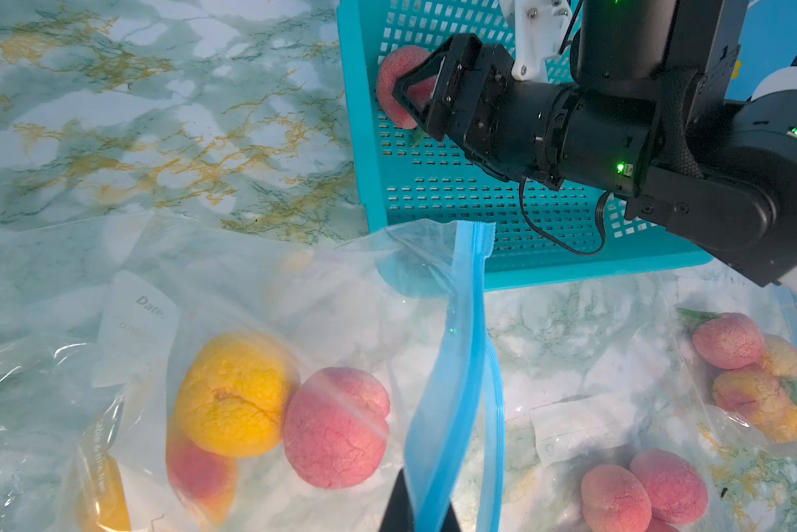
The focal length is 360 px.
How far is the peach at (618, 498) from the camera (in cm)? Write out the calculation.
True size ≈ 6.1 cm
Opposite edges: (589, 526), (638, 480)
Apparent size = √((638 − 589)² + (526 − 480)²) = 67 px
Distance = focal length × true size ÷ apparent size = 360 × 6.1 ÷ 67 = 32.8 cm
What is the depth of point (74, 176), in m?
0.28
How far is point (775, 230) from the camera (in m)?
0.16
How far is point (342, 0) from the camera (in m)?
0.26
